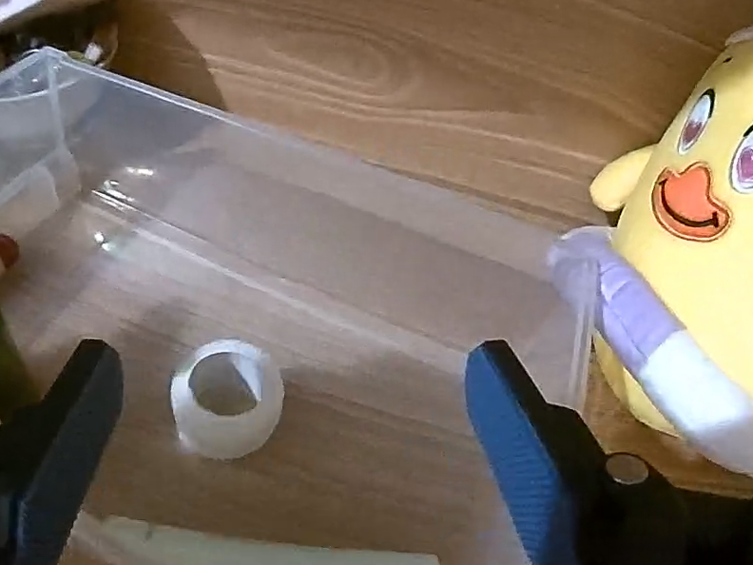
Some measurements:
Operator: Tell me how wide the white tape roll at [223, 437] is.
Robot: ~37 mm
